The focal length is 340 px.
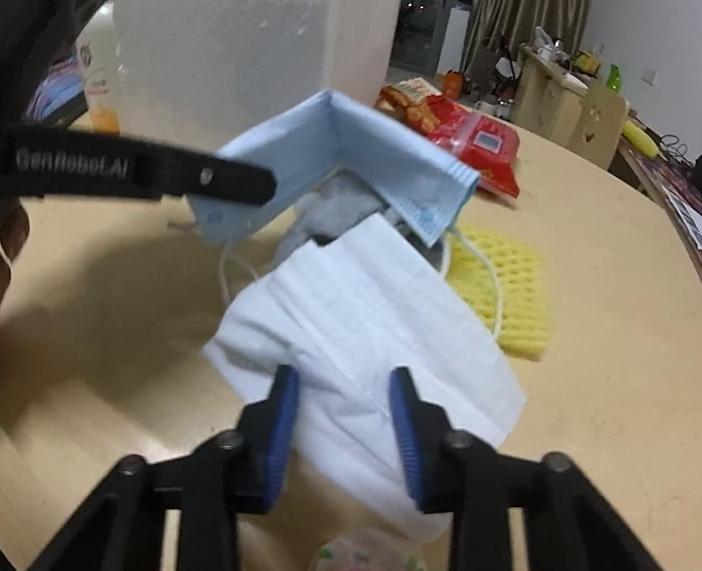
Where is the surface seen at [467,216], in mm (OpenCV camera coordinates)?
(82, -48, 225)

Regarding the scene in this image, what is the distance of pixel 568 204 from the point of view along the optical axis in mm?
269

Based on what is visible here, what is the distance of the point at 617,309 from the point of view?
0.192 m

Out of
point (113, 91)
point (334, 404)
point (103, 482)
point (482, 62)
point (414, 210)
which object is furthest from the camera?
point (482, 62)

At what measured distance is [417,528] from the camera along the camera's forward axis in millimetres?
99

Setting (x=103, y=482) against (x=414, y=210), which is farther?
(x=414, y=210)

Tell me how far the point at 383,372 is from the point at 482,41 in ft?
11.379

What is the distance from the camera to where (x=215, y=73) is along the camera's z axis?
159 millimetres

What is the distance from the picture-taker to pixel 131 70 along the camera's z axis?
16.5 cm

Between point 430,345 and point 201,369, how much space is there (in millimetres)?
96

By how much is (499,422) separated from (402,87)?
1.057ft

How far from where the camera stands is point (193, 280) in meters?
0.163

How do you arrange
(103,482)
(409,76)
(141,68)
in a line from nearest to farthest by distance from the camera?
1. (103,482)
2. (141,68)
3. (409,76)

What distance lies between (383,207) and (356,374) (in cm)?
7.8

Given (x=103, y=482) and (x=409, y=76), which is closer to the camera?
(x=103, y=482)

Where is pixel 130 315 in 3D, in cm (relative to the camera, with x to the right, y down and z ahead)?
(-11.1, 1.5, 14.4)

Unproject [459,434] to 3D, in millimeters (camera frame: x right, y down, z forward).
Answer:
(29, 39, 80)

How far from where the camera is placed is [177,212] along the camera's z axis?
0.195m

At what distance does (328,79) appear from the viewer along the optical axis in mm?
155

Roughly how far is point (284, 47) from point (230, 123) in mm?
64

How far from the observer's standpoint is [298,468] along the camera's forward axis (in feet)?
0.375

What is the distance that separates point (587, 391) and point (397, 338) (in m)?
0.122

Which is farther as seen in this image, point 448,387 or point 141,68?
point 141,68
